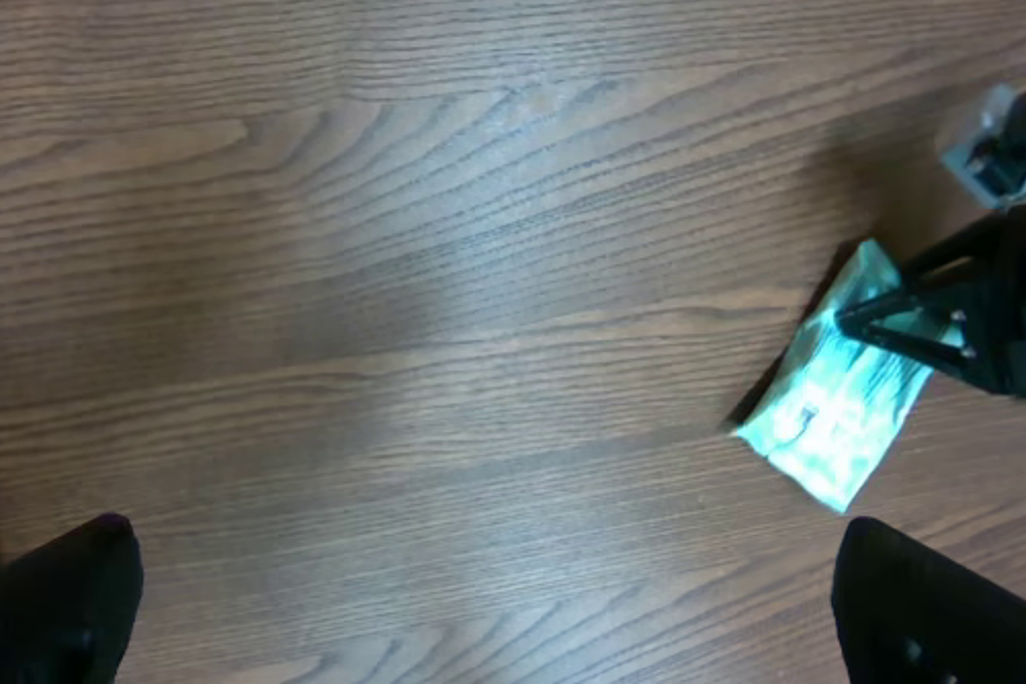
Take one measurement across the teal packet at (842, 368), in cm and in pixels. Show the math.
Actual size ≈ 8.0 cm
Endpoints: (794, 336), (908, 412)
Apparent size = sqrt((908 - 794)^2 + (412 - 336)^2) = 137 px
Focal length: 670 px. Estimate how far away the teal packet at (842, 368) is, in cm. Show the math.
Depth = focal length * actual size / apparent size = 670 * 8.0 / 137 = 39.1 cm
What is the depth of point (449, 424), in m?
0.36
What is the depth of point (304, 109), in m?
0.32
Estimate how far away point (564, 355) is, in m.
0.36
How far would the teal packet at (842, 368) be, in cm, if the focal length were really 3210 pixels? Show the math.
Depth = focal length * actual size / apparent size = 3210 * 8.0 / 137 = 187.4 cm
